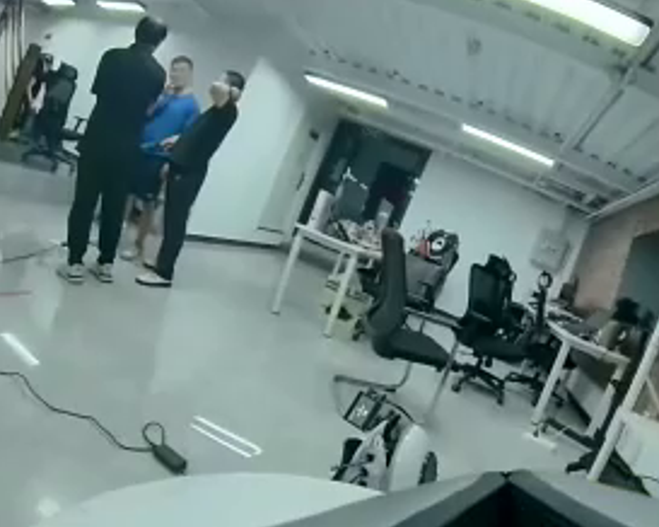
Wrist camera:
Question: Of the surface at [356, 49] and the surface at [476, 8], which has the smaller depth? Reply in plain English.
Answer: The surface at [476, 8].

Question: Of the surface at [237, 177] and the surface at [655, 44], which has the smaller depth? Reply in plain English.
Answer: The surface at [655, 44].

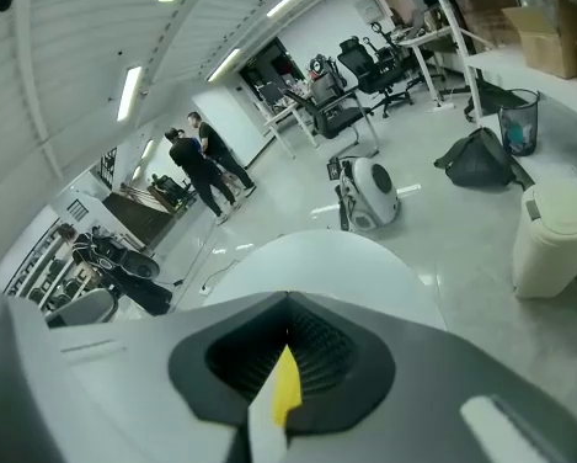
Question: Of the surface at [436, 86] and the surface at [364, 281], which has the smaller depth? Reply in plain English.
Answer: The surface at [364, 281].

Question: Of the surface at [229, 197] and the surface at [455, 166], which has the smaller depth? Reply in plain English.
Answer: The surface at [455, 166].

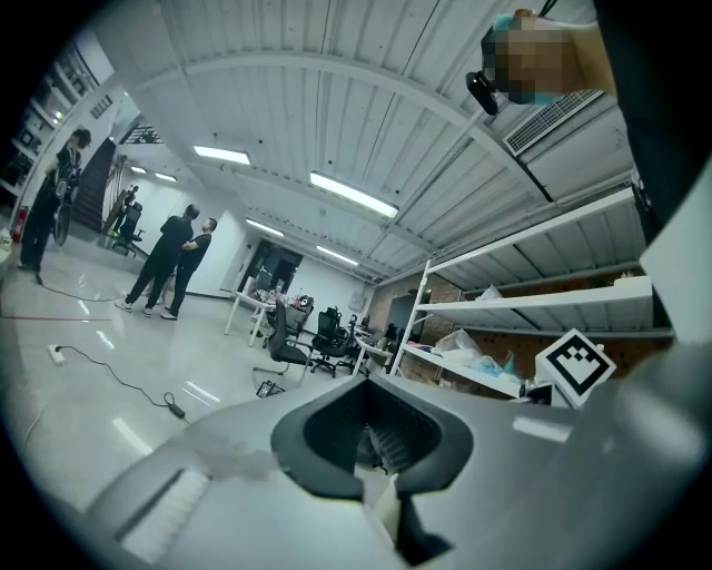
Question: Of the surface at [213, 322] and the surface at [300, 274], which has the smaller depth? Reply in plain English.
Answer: The surface at [213, 322].

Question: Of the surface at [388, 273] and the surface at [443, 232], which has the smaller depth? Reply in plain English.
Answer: The surface at [443, 232].

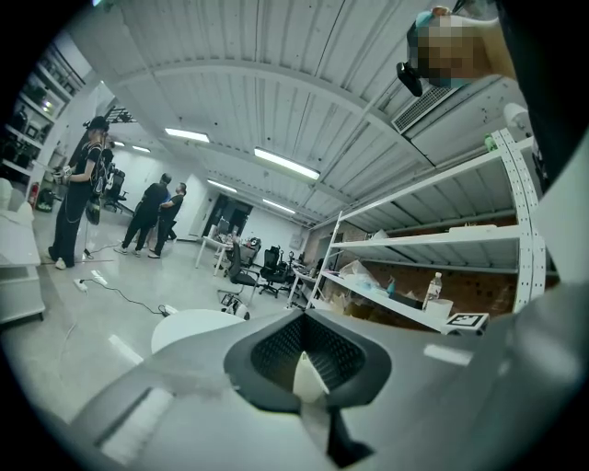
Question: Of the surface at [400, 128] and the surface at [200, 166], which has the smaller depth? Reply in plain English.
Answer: The surface at [400, 128].

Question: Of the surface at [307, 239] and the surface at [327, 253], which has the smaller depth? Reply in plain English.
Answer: The surface at [327, 253].

